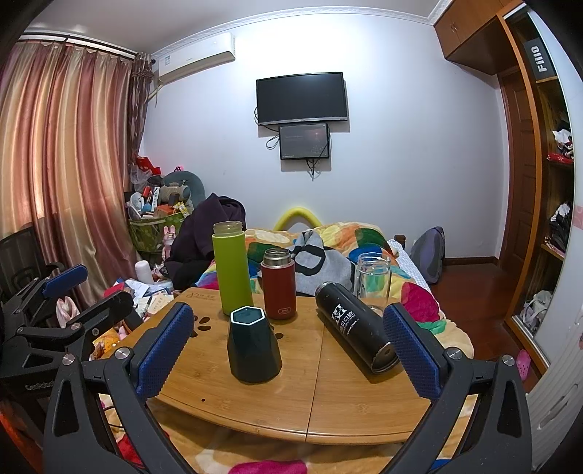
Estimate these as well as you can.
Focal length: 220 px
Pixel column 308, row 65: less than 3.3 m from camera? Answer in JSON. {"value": true}
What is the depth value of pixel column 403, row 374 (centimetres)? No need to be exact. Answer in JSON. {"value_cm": 24}
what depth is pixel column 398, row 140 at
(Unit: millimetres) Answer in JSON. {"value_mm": 1588}
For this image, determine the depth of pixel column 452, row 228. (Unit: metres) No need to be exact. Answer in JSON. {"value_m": 1.71}
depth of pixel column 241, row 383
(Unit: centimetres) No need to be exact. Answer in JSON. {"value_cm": 25}
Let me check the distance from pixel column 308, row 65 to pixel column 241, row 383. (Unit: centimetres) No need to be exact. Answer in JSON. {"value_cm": 214}
